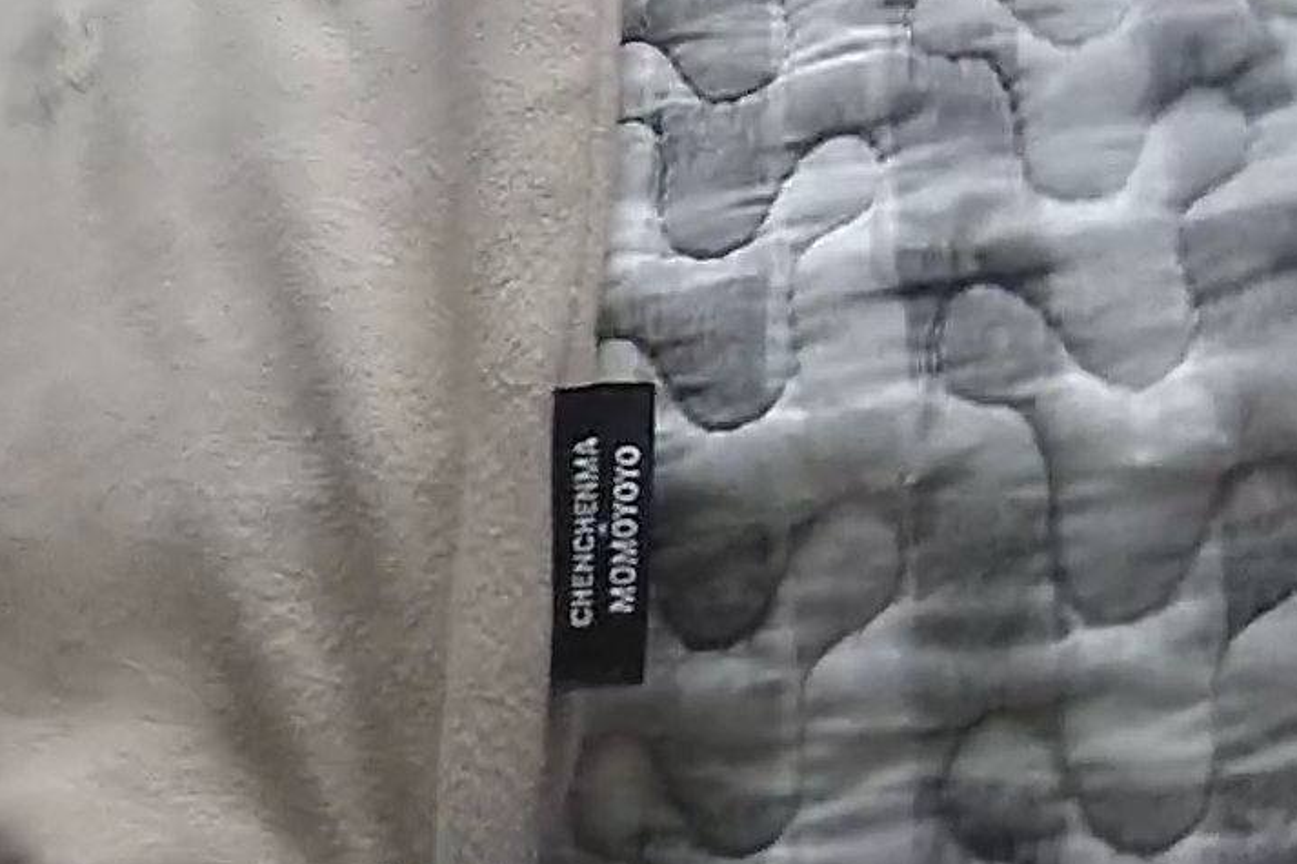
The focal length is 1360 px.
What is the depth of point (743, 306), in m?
0.163
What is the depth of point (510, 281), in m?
0.175
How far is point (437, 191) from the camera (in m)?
0.189
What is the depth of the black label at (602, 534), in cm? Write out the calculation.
Real size: about 3.6 cm
Opposite edges: (601, 688), (603, 383)
Size in pixels = sqrt((603 - 601)^2 + (688 - 383)^2) = 305 px
Distance from the camera = focal length * real size / size in pixels = 1360 * 3.6 / 305 = 16.1 cm
